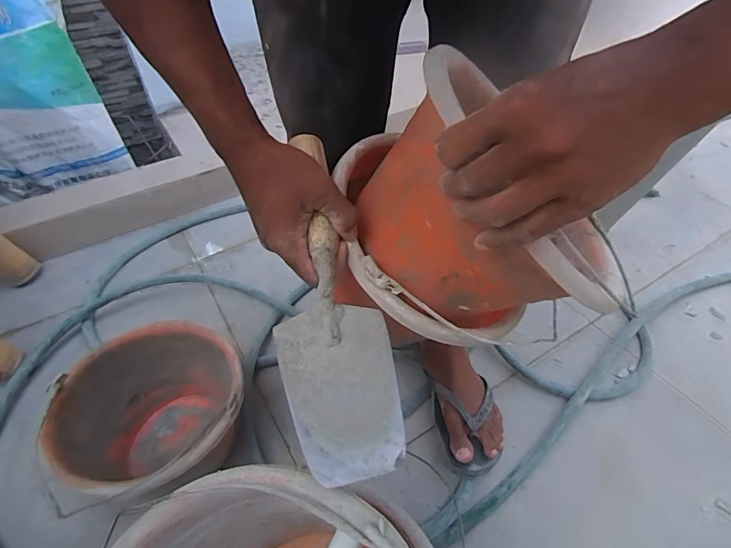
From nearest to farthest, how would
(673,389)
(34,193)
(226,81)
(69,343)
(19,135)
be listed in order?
(226,81) → (673,389) → (69,343) → (19,135) → (34,193)

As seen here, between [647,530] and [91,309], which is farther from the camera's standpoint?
[91,309]

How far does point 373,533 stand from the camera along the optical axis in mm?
275

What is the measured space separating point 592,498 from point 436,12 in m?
0.66

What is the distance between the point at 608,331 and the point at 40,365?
101.6cm

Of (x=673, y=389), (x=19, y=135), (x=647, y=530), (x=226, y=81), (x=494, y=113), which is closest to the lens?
(x=494, y=113)

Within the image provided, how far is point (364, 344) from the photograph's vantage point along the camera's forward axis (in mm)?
339

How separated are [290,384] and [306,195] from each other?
14.3 cm

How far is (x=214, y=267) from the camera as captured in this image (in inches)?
35.05

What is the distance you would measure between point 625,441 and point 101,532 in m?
0.76

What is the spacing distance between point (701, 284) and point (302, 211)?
2.891ft

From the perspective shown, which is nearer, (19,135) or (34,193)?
(19,135)

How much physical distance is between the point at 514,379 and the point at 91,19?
1274mm

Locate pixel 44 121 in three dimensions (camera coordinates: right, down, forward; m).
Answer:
(-0.683, -0.325, 0.876)

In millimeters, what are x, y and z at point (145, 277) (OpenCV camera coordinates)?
(-469, 6, 875)

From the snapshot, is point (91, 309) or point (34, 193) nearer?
point (91, 309)

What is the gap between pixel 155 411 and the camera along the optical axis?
0.66m

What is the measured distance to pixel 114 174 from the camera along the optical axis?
101.6cm

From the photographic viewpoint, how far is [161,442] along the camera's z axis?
64.5cm

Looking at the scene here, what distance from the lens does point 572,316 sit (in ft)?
2.59

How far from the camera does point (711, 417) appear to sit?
2.083 feet

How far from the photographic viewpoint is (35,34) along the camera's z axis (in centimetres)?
85.9

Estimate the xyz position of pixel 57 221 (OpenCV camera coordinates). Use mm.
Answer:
(-685, -117, 916)
